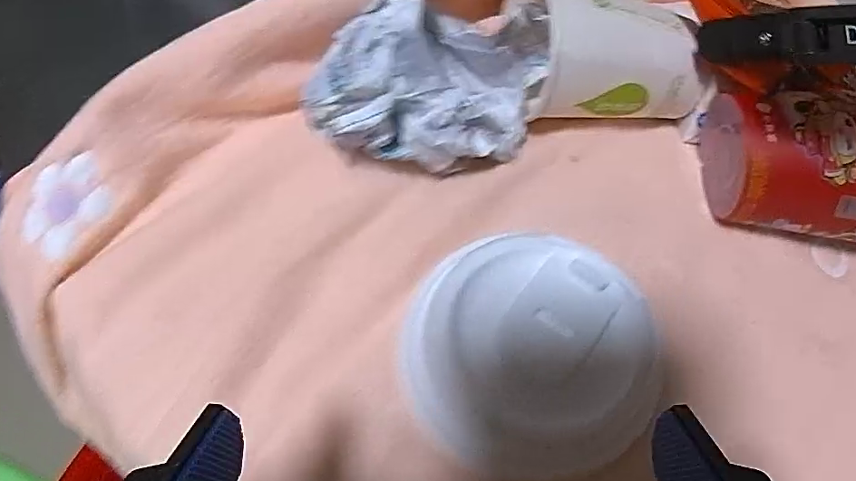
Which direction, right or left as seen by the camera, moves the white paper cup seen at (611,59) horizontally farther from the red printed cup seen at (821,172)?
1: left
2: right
1
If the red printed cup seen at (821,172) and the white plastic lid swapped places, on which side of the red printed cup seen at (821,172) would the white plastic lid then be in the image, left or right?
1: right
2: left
1
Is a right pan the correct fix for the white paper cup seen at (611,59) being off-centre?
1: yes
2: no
1
